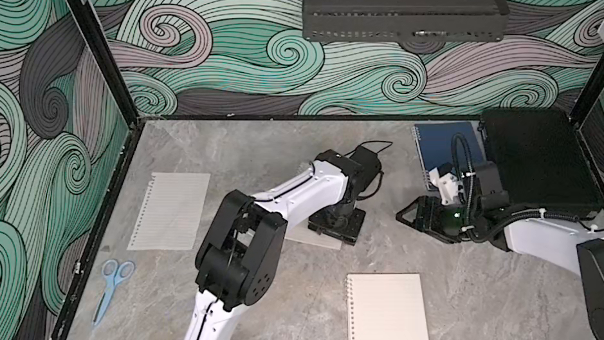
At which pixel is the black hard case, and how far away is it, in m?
(580, 187), 0.568 m
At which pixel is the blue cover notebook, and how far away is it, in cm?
(445, 143), 117.9 cm
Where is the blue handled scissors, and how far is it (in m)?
(115, 272), 0.944 m
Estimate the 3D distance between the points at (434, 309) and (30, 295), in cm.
75.9
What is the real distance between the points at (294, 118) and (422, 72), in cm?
36.1
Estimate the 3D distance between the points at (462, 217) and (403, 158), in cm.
34.7
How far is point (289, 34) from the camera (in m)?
1.096
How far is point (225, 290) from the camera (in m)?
0.602
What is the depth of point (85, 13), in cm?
100.9
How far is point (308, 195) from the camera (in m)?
0.669
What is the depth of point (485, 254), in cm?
97.7
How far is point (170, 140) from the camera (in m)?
1.191
